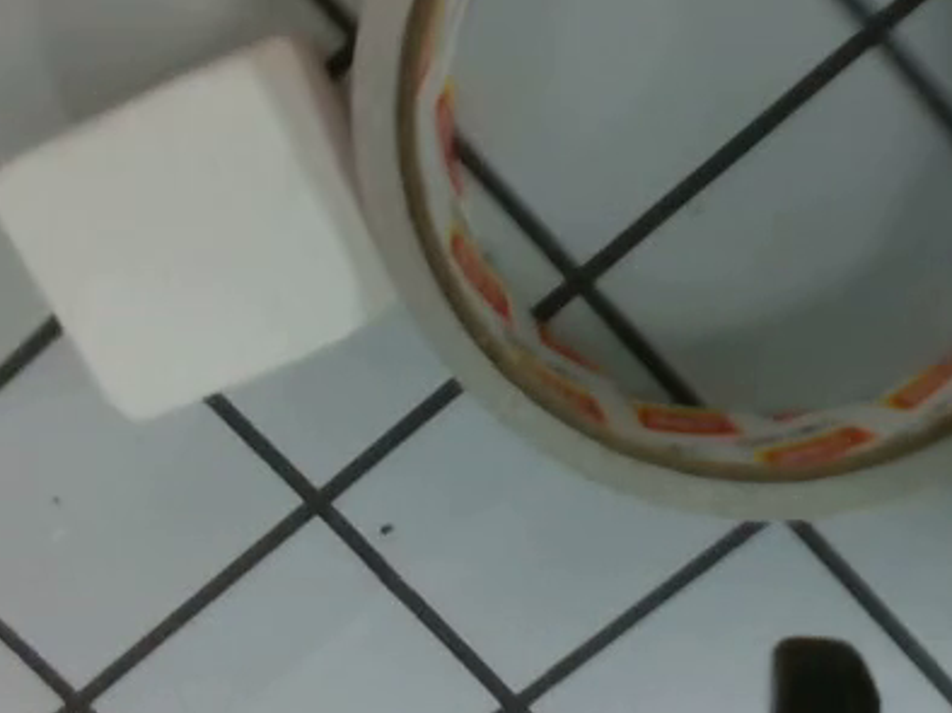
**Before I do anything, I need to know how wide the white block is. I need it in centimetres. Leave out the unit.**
3.7

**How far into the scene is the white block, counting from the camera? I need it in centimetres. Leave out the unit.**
16.3

